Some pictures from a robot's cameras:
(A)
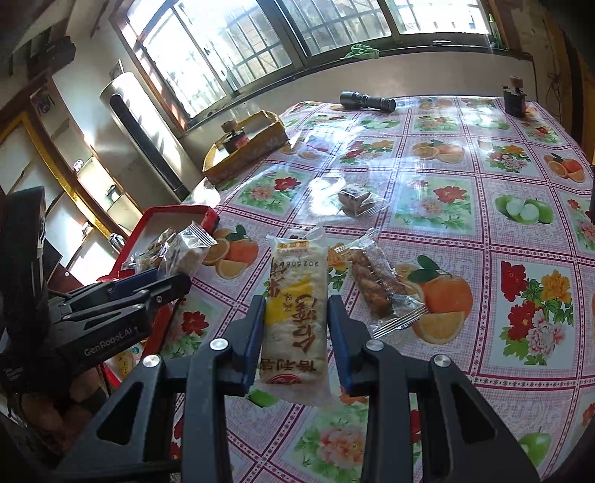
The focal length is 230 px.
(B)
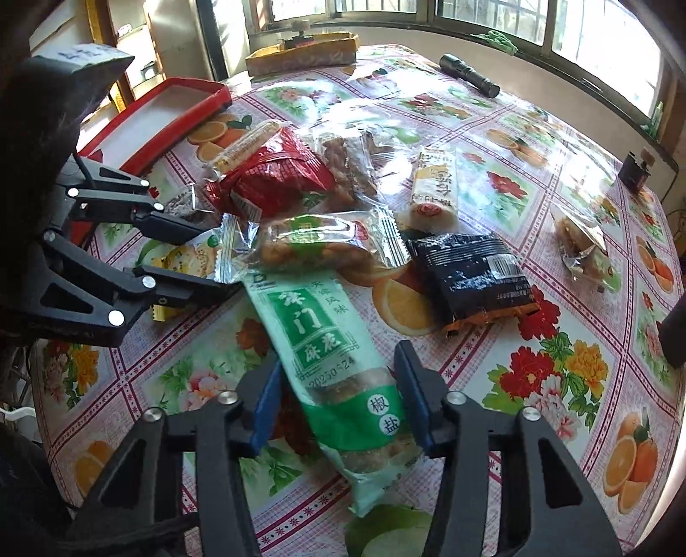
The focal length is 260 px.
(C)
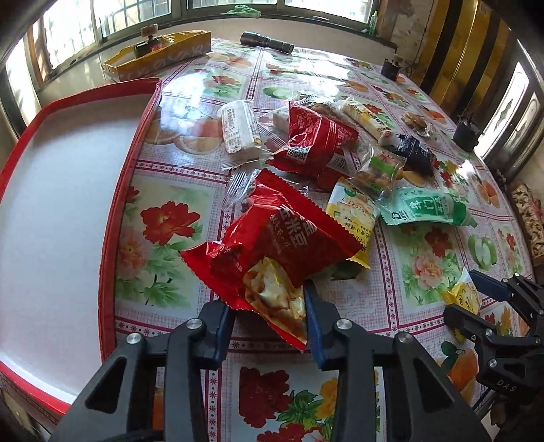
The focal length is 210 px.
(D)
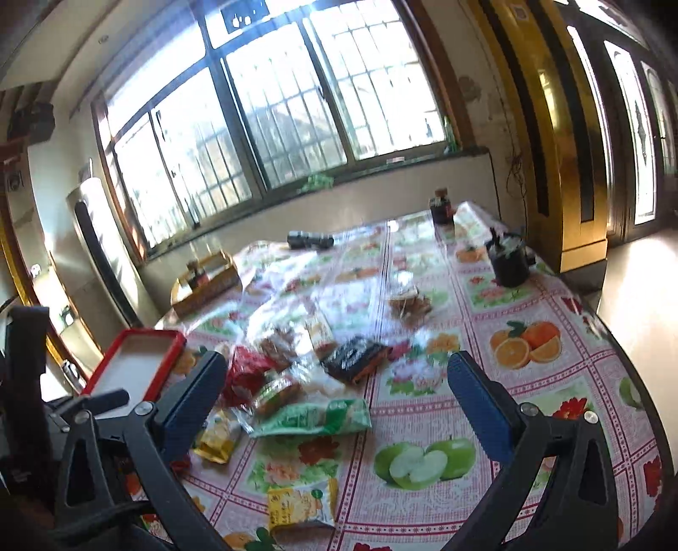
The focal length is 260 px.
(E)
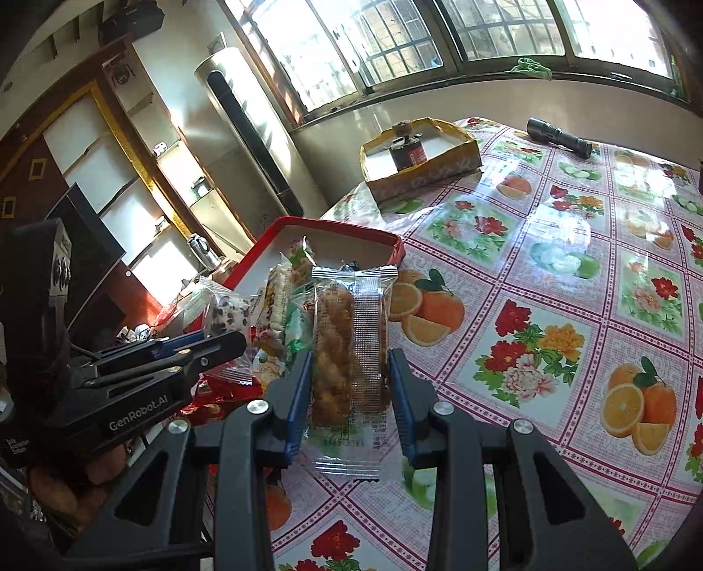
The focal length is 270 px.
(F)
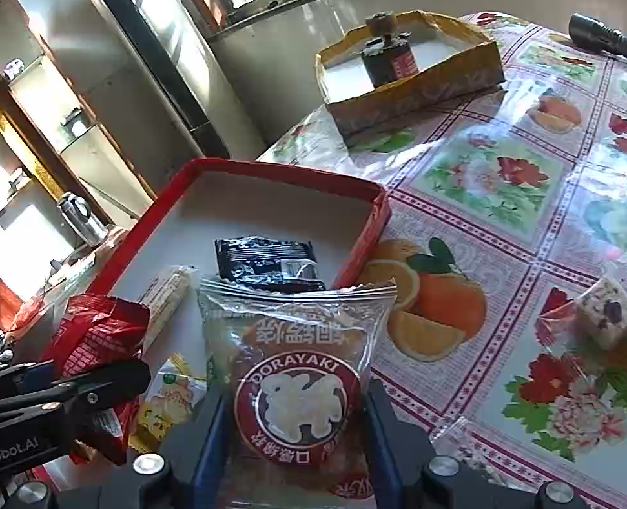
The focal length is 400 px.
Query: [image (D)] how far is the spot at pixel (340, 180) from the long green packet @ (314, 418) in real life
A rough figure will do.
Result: ~1290 millimeters
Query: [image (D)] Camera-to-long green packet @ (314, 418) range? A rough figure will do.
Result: ~226 millimeters
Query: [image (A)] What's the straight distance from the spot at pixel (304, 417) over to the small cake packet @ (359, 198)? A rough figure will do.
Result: ~230 millimeters
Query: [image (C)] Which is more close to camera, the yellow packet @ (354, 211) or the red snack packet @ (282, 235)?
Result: The red snack packet
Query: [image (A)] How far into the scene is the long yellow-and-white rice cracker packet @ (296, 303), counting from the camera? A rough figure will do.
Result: ~115 millimeters
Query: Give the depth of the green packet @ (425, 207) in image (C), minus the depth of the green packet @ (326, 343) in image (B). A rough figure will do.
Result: 44 millimeters
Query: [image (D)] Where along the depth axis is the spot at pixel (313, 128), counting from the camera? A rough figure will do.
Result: ~1424 millimeters
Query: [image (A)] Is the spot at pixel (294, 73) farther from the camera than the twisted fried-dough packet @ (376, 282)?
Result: Yes
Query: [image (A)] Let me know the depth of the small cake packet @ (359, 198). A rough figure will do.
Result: ~253 millimeters
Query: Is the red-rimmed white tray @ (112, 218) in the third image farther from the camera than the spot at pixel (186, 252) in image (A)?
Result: No
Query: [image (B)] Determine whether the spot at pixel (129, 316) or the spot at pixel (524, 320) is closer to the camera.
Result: The spot at pixel (129, 316)
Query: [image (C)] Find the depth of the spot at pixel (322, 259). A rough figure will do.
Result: ~111 millimeters
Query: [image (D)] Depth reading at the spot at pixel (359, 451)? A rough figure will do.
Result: ~201 millimeters
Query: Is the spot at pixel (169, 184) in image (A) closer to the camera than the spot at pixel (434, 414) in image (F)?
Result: No
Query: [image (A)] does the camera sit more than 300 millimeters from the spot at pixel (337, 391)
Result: No
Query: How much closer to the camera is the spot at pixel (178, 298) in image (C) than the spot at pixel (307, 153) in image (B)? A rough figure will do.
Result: 57 millimeters
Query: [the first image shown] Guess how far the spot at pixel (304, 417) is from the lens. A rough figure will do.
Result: ~142 millimeters
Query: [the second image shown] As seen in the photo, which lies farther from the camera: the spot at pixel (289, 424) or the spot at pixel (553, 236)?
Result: The spot at pixel (553, 236)
